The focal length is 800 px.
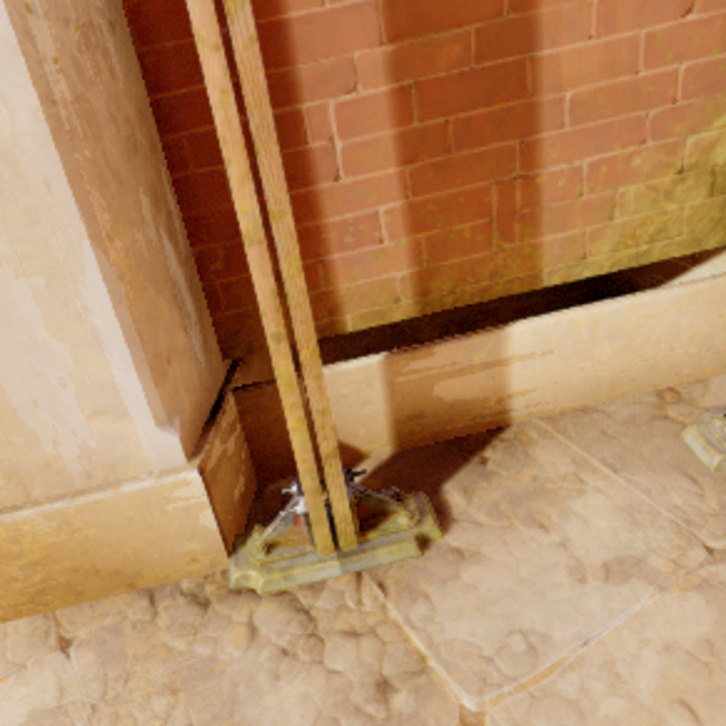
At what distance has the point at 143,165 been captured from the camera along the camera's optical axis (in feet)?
6.52

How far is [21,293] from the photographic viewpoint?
1.83m

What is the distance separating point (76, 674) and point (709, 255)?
2.44m

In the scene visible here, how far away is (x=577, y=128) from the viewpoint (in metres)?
2.35

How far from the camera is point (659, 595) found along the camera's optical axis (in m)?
2.22

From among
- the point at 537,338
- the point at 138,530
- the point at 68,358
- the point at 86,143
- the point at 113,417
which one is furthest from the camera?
the point at 537,338

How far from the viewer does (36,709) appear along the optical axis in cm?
213

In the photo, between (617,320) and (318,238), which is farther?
(617,320)

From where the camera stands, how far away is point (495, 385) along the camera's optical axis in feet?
8.87

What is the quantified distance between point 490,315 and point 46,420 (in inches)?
75.6

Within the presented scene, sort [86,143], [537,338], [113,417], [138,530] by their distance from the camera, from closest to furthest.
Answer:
[86,143] → [113,417] → [138,530] → [537,338]

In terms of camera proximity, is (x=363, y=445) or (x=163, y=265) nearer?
(x=163, y=265)

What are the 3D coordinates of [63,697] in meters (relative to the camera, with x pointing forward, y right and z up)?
(2.15, -0.83, -0.91)

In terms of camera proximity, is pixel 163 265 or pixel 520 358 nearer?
pixel 163 265

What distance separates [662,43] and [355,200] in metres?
0.95

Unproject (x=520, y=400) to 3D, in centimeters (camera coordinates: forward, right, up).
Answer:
(277, 52, -12)

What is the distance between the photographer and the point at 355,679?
6.92 feet

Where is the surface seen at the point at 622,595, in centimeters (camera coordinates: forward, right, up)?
(223, 68, -61)

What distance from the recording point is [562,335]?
2.64 metres

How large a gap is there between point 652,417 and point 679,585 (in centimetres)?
68

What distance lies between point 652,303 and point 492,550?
0.95m

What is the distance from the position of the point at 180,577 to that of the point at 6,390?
0.82 meters

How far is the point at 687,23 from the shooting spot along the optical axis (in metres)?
2.25
